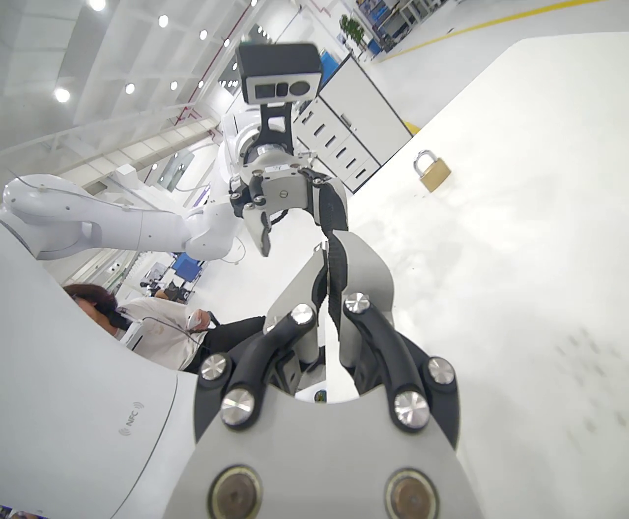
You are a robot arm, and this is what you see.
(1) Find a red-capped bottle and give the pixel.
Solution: I can't tell, because I don't see any red-capped bottle.
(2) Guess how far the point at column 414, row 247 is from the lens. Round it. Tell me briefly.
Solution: It's roughly 34 cm from the lens.
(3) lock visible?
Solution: Yes.
